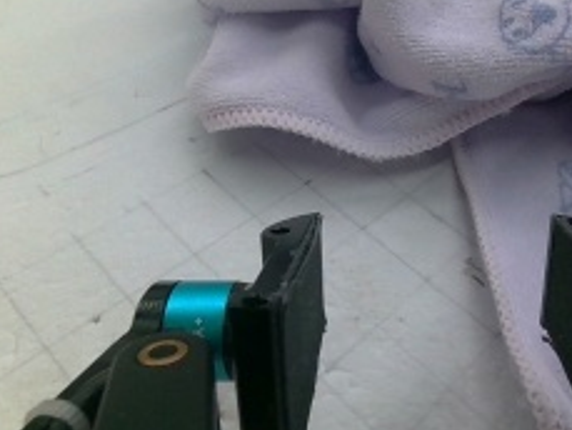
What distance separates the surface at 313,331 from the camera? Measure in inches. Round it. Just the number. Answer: 3
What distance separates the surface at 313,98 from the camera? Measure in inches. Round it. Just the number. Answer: 6
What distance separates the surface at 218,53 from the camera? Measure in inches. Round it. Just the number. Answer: 7
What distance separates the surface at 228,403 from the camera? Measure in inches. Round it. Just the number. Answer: 4
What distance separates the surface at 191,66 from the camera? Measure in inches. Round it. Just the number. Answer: 8
